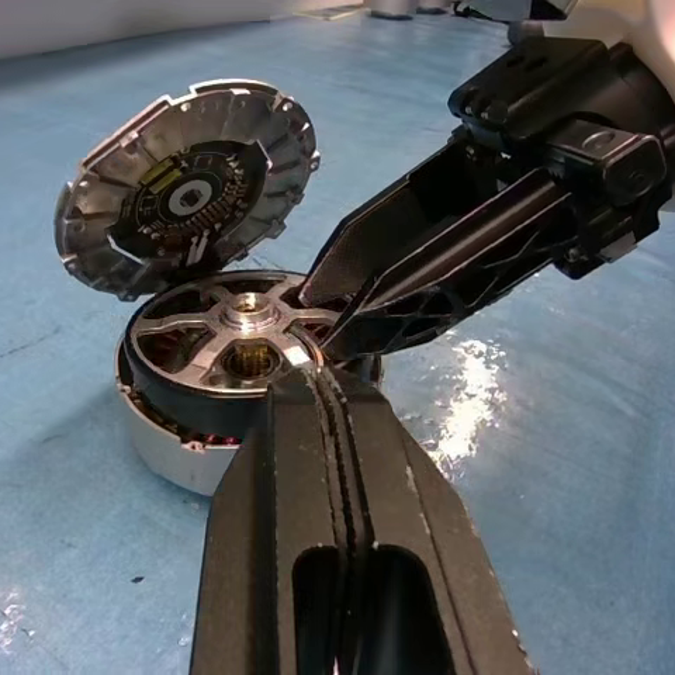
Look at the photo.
The true width of the lid is 8.7 cm.
Along the camera's viewing axis, the lid is 17.0 cm out.
